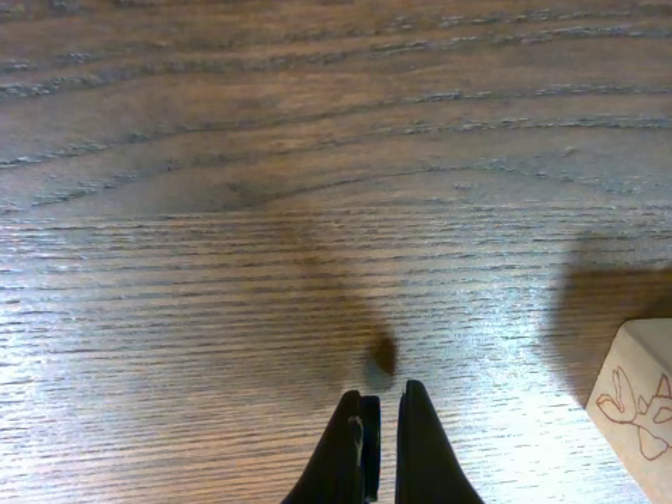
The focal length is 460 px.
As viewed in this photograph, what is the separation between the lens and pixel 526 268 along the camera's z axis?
0.089 metres

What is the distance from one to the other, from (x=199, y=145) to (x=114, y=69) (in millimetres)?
15

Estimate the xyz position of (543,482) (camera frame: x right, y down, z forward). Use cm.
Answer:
(5.9, 6.5, 12.4)

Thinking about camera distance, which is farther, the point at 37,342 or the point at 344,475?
the point at 37,342

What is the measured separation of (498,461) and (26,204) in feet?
0.390

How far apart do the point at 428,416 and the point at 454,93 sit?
54 mm

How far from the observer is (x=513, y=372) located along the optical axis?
4.03 inches

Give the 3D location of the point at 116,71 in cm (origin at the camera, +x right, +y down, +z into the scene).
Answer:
(-3.1, -2.6, 6.7)

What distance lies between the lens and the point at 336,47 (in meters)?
0.068

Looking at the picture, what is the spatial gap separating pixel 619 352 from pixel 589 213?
3.6cm

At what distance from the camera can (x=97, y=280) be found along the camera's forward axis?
8.3 cm

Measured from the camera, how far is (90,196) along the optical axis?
2.99 inches

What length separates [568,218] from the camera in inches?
3.32

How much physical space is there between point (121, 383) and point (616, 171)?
0.104 meters

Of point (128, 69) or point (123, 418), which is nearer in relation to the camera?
point (128, 69)

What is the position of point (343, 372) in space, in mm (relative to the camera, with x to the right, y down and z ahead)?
(2, 26, 98)

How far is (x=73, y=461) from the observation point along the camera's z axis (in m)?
0.104

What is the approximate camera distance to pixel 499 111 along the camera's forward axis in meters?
0.074

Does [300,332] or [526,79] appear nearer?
[526,79]

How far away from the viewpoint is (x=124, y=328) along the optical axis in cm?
8.8

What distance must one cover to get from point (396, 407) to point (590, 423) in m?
0.054
